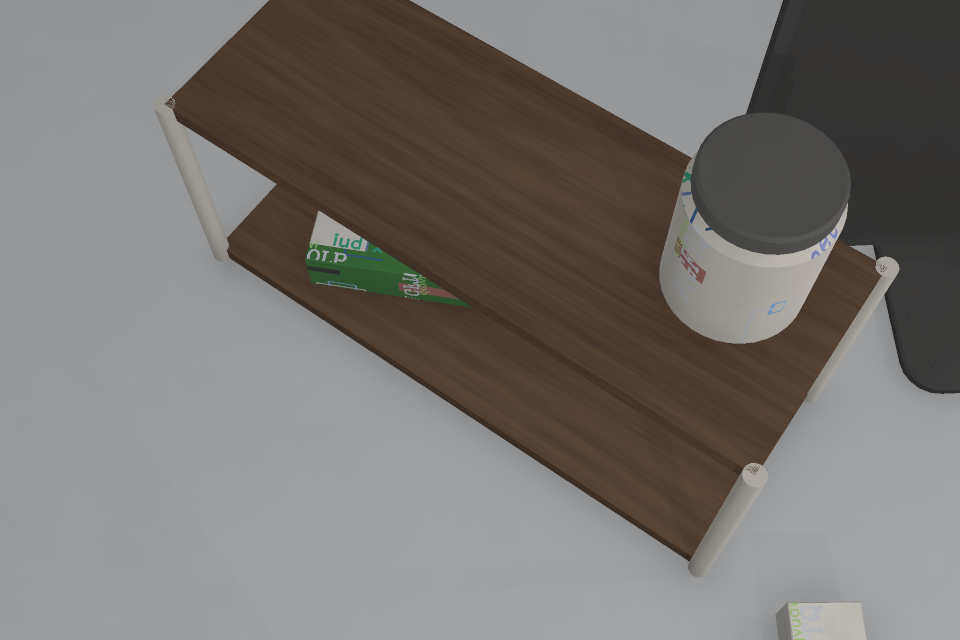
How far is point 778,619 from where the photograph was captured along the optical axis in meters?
0.79

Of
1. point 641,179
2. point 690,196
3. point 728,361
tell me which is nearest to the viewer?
point 690,196

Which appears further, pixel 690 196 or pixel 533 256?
pixel 533 256

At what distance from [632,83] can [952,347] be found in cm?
33.0

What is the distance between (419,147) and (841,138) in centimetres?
25.3

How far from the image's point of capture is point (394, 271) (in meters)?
0.86

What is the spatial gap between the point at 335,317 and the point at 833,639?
1.340ft

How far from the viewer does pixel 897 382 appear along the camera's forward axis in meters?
0.88

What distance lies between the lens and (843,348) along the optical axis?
0.79 m

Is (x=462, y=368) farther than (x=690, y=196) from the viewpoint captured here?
Yes

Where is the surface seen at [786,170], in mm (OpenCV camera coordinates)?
(152, -74, 596)

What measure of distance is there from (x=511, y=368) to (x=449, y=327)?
5.6cm

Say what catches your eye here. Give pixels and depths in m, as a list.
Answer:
- jar (753, 226): 0.581 m

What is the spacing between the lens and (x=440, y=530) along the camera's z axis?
0.83 m

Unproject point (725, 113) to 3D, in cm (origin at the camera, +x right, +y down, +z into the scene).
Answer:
(20.1, -16.9, 98.3)

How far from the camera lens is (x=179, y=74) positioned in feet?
3.29

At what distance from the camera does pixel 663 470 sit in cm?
83.3

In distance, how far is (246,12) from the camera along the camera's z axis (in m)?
1.03
